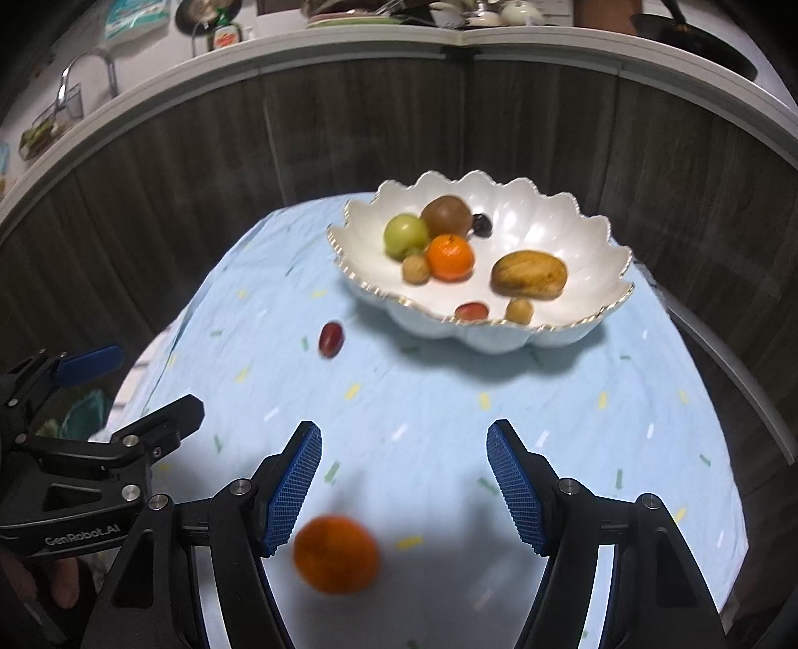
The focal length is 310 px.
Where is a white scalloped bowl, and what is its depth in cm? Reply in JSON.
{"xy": [530, 219], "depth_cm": 32.7}
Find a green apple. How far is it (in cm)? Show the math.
Pixel: (405, 235)
Opposite edges: (383, 239), (428, 233)
Size in the image = sqrt((428 - 383)**2 + (239 - 233)**2) = 45 px
Actual size ~ 4.5 cm
Distance from the camera = focal length * actual size / size in the image = 310 * 4.5 / 45 = 31.0 cm
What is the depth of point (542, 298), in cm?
26.8
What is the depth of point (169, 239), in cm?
43.8
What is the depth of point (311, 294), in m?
0.297
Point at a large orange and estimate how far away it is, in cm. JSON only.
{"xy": [336, 555], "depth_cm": 11.6}
